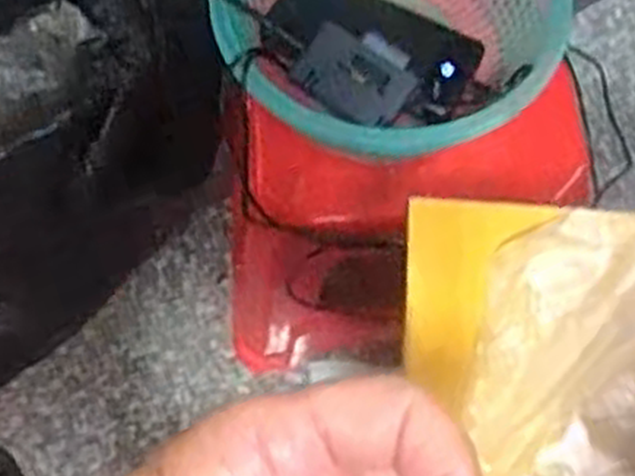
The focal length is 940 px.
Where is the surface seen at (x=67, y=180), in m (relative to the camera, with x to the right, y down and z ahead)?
(-0.218, -0.050, 0.815)

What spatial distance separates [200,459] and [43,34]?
30.43 inches

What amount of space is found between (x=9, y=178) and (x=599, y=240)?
559mm

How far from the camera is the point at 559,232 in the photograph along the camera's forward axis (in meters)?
0.41

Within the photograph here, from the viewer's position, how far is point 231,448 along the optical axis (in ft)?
0.71

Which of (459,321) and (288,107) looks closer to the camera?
(459,321)

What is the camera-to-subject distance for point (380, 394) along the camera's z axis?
0.732 feet

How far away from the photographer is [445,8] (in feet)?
2.43

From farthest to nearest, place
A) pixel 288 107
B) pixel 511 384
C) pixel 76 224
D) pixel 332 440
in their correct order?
pixel 76 224, pixel 288 107, pixel 511 384, pixel 332 440

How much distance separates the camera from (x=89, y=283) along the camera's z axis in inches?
34.73

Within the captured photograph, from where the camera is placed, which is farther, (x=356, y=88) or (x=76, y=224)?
(x=76, y=224)

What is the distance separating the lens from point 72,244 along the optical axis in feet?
2.81

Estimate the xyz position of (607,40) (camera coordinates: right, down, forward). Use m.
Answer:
(0.327, -0.223, 1.063)

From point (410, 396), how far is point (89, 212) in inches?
25.91

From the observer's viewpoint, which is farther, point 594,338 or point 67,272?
point 67,272

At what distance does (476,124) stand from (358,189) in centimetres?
15.2

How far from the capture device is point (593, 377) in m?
0.39

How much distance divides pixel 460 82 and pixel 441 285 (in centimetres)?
32.7

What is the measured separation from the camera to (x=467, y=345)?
1.267 feet

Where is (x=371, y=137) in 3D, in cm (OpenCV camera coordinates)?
(3.4, -6.3, 59.2)

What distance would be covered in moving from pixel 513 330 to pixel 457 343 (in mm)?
24

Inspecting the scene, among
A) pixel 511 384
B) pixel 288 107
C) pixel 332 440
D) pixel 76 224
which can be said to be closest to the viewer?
pixel 332 440

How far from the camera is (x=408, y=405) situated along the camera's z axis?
222 millimetres
